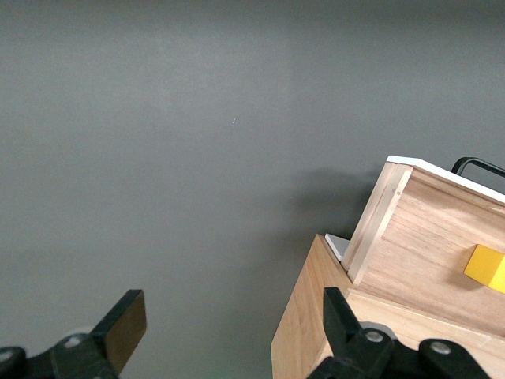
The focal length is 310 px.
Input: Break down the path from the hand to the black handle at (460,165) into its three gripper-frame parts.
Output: right: 0.285 m / up: 0.077 m / forward: 0.250 m
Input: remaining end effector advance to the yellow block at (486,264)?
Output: 0.261 m
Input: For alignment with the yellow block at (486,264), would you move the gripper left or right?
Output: right
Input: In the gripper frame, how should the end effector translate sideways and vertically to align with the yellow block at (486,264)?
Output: right: 0.338 m / down: 0.063 m
